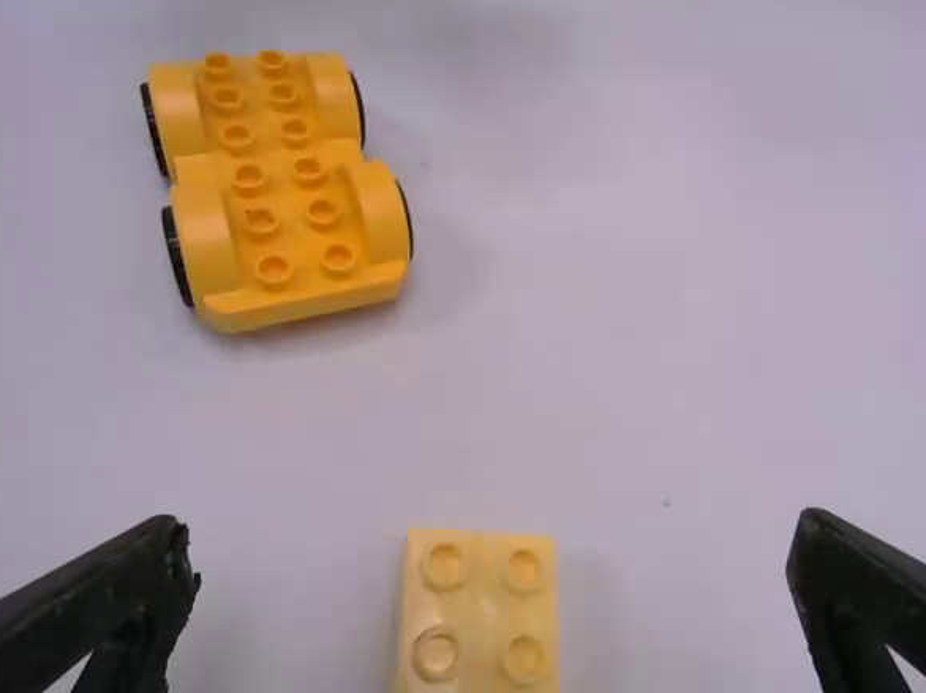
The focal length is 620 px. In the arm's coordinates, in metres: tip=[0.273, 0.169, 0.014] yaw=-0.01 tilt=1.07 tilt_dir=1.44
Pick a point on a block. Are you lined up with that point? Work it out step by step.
Block: pixel (478, 618)
Spot straight below the gripper: (453, 594)
Gap right in the picture ≈ 0.006 m
Gap up in the picture ≈ -0.005 m
Picture right, in the arm's axes = (cos(yaw), sin(yaw)) = (cos(-0.01), sin(-0.01)) = (1.000, -0.010)
Picture up, in the arm's axes = (-sin(yaw), cos(yaw)) = (0.010, 1.000)
Move = gap right · picture right + gap up · picture up = 0.006 · (1.000, -0.010) + (-0.005) · (0.010, 1.000) = (0.006, -0.005) m
Goal = tip + move = (0.273, 0.169) + (0.006, -0.005) = (0.279, 0.164) m
Length of the move = √(0.006² + (-0.005)²) = 0.008 m
Lined up (within 0.02 m)? 0.008 < 0.02, so yes
